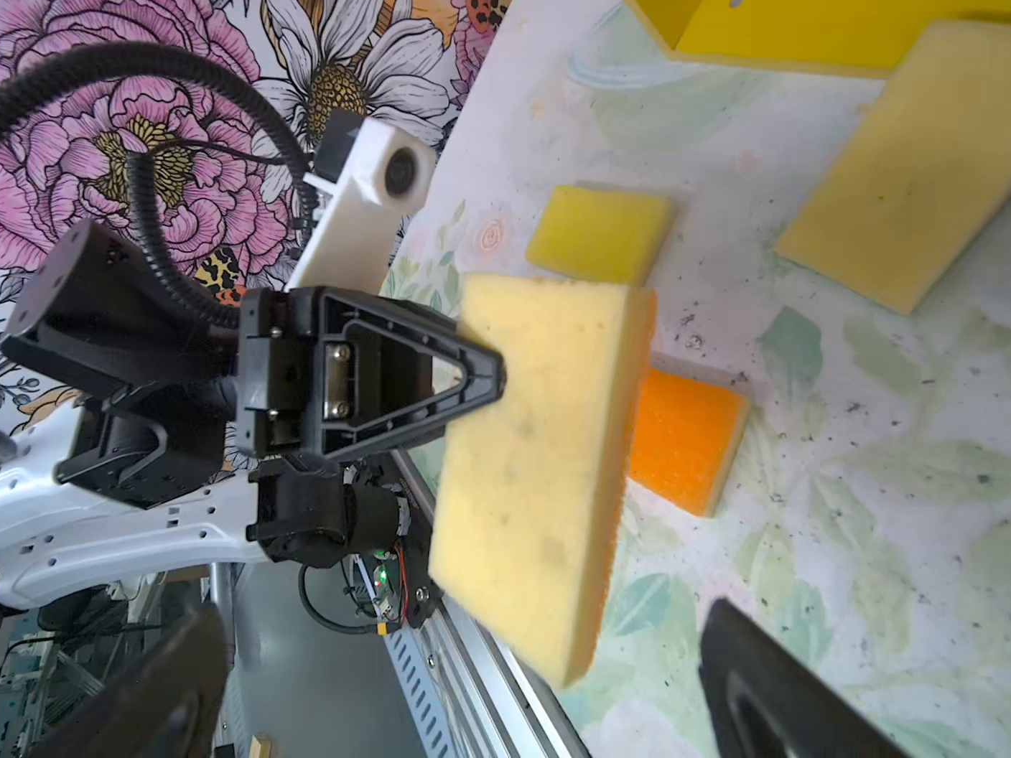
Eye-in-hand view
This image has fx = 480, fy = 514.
**Question:** What is the longest dimension of the cream rectangular foam sponge at x=530, y=499? Answer in a sentence.
**Answer:** Measured along its longest side, the cream rectangular foam sponge at x=530, y=499 is about 11.3 cm.

**Question:** Tell me the distance from the camera to the cream rectangular foam sponge at x=530, y=499. Answer in a sentence.
**Answer:** The distance from the camera to the cream rectangular foam sponge at x=530, y=499 comes out to 15.6 cm.

**Question:** What's the length of the vector from the yellow sponge at x=597, y=239 to the cream rectangular foam sponge at x=530, y=499? Answer in a sentence.
**Answer:** The real-world distance between the yellow sponge at x=597, y=239 and the cream rectangular foam sponge at x=530, y=499 is approximately 26.6 cm.

